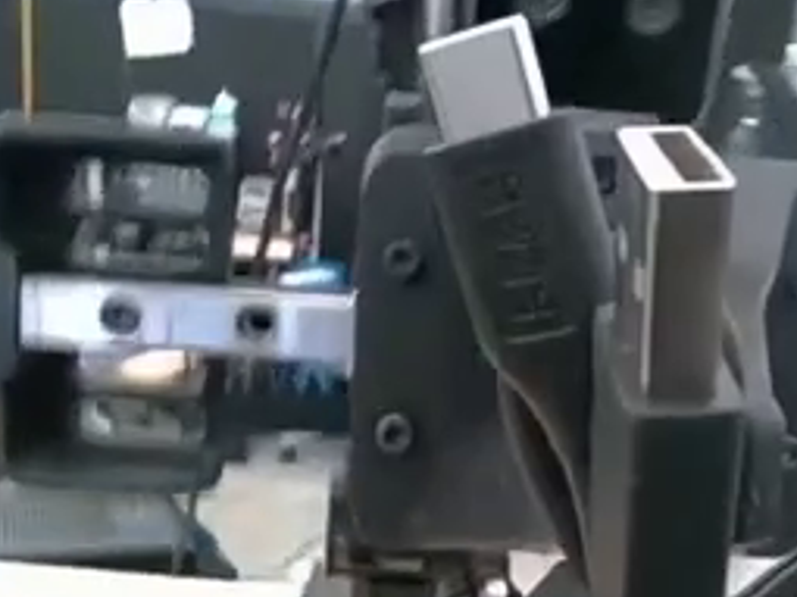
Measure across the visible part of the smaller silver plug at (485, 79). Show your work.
Actual size ~ 1.1 cm
Opposite edges: (430, 96), (538, 64)
Size in pixels = sqrt((538 - 430)**2 + (96 - 64)**2) = 113 px
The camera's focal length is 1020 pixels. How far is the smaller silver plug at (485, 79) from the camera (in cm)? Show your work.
Depth = focal length * actual size / size in pixels = 1020 * 1.1 / 113 = 9.9 cm
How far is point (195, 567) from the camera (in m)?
1.232
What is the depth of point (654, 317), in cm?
7.0
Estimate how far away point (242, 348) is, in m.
0.155
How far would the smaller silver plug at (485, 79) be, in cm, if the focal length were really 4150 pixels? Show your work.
Depth = focal length * actual size / size in pixels = 4150 * 1.1 / 113 = 40.4 cm
